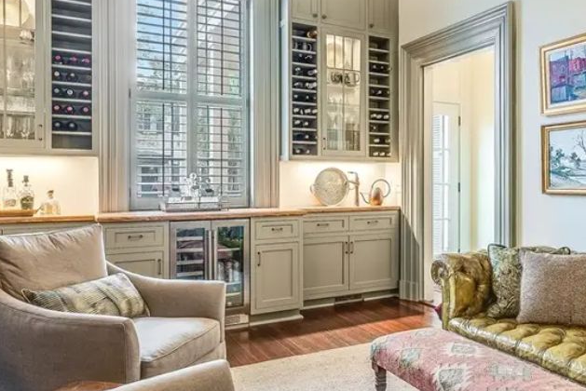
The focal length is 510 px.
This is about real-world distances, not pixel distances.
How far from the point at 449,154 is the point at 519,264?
3.72 metres

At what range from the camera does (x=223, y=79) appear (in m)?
5.14

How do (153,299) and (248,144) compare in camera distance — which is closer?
(153,299)

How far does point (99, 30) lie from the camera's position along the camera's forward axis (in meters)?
4.51

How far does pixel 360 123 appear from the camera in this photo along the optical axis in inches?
213

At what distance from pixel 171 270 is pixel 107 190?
2.98ft

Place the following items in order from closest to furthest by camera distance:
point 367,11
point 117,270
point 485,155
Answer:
point 117,270 < point 367,11 < point 485,155

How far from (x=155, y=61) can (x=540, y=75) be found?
334cm

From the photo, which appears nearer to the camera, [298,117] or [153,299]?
[153,299]

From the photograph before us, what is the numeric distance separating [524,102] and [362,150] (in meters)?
1.93

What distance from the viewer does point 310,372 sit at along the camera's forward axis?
3.32 meters

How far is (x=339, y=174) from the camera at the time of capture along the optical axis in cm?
544

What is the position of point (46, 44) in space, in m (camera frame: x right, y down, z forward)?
(-1.86, -1.16, 4.33)

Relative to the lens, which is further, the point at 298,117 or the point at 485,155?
the point at 485,155

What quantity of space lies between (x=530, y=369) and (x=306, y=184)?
360 centimetres

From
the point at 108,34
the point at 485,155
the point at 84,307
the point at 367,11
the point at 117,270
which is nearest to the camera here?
the point at 84,307

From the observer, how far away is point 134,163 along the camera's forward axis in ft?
15.6

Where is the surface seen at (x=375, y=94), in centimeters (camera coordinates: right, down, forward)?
(94, -110, 551)

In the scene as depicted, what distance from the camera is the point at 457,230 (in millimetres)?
6567

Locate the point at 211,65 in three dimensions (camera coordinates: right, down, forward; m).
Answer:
(-0.74, -1.24, 5.09)

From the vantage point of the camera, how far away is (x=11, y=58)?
4271 millimetres

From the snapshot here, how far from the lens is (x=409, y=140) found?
5371mm

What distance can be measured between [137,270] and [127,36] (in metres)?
2.03
